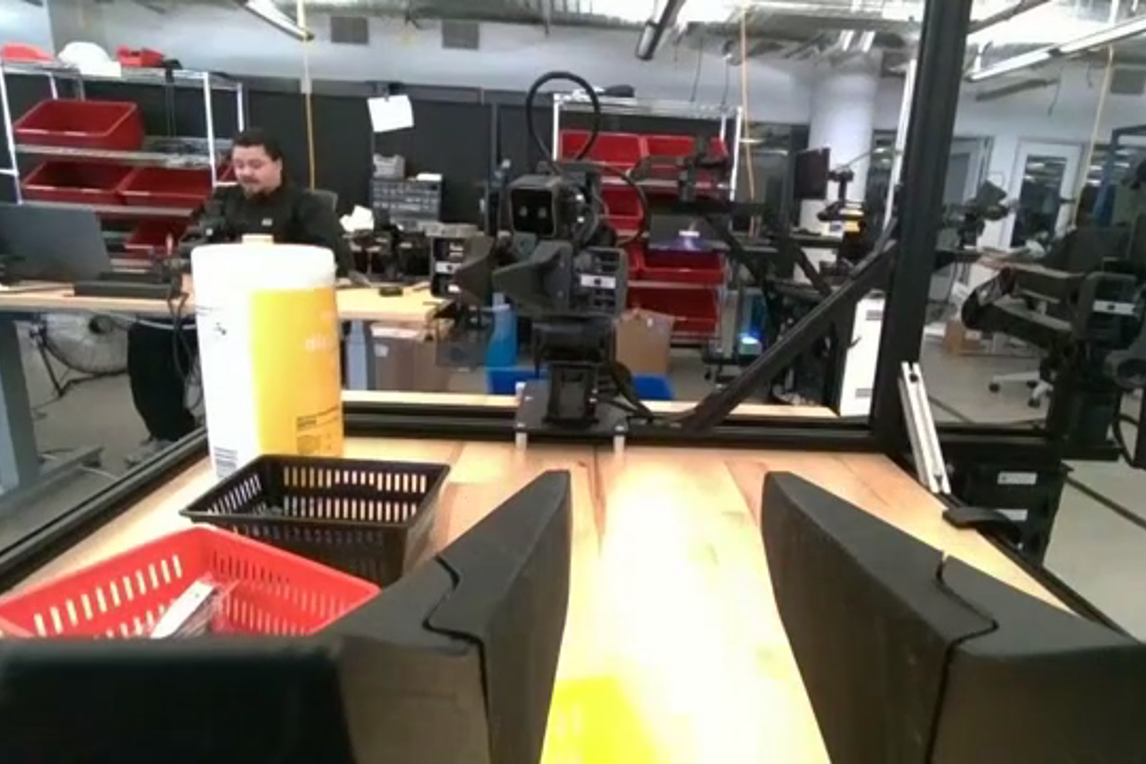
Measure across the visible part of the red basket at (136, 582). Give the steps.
Real size ≈ 16.2 cm
Edges: (40, 585), (363, 577)
Size in the image = √((363 − 40)² + (585 − 577)²) = 323 px
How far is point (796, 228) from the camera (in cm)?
346.2
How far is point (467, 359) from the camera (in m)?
2.824
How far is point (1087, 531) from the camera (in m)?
2.563
